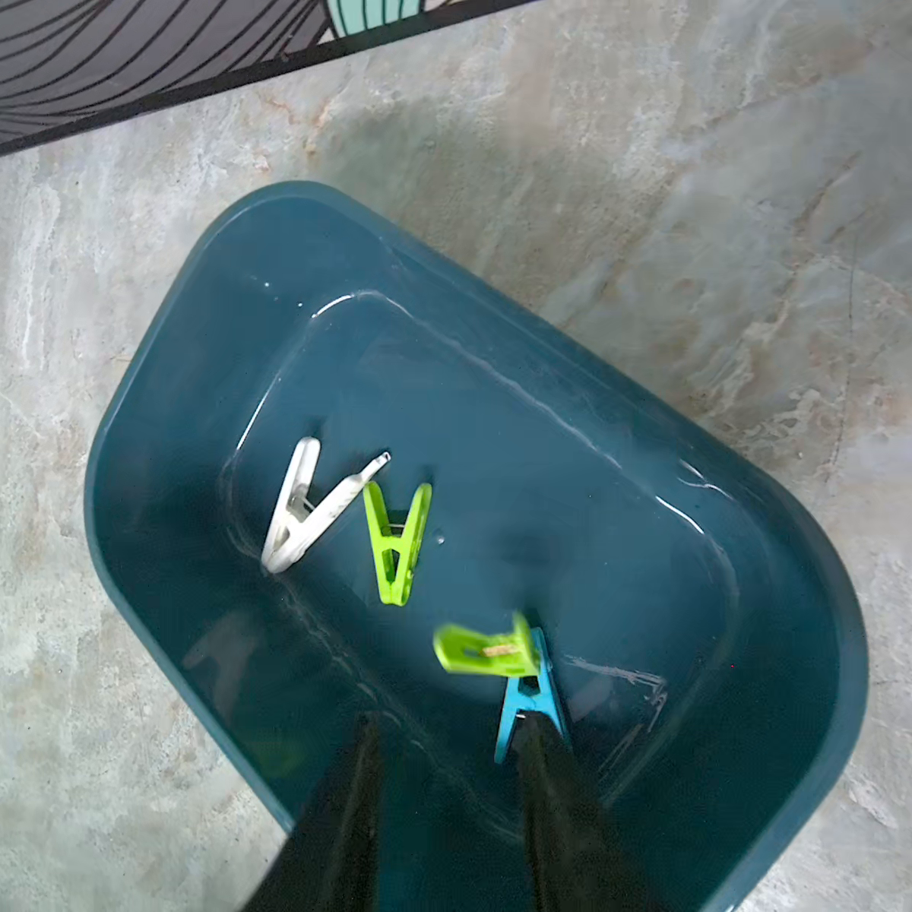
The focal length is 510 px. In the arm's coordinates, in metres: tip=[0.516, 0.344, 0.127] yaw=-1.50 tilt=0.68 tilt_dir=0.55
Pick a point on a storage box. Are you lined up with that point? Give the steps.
Storage box: pixel (186, 356)
Spot straight below the gripper: (533, 631)
Offset right in the image ≈ -0.144 m
Offset up in the image ≈ 0.104 m
Image right, in the arm's axes = (cos(yaw), sin(yaw)) = (cos(-1.50), sin(-1.50)) = (0.071, -0.997)
Image up, in the arm's axes = (-sin(yaw), cos(yaw)) = (0.997, 0.071)
Move = offset right × image right + offset up × image up = -0.144 × (0.071, -0.997) + 0.104 × (0.997, 0.071) = (0.093, 0.151) m
New position = tip + move = (0.516, 0.344) + (0.093, 0.151) = (0.609, 0.495) m
Distance to move = √(0.093² + 0.151²) = 0.177 m
Lined up (within 0.02 m)? 0.177 ≥ 0.02, so no
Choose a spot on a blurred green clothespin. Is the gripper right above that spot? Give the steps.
Blurred green clothespin: pixel (479, 651)
Spot straight below the gripper: (533, 631)
Offset right in the image ≈ -0.022 m
Offset up in the image ≈ -0.009 m
Image right, in the arm's axes = (cos(yaw), sin(yaw)) = (cos(-1.50), sin(-1.50)) = (0.071, -0.997)
Image up, in the arm's axes = (-sin(yaw), cos(yaw)) = (0.997, 0.071)
Move = offset right × image right + offset up × image up = -0.022 × (0.071, -0.997) + (-0.009) × (0.997, 0.071) = (-0.011, 0.021) m
New position = tip + move = (0.516, 0.344) + (-0.011, 0.021) = (0.505, 0.365) m
Distance to move = √((-0.011)² + 0.021²) = 0.024 m
Lined up (within 0.02 m)? 0.024 ≥ 0.02, so no
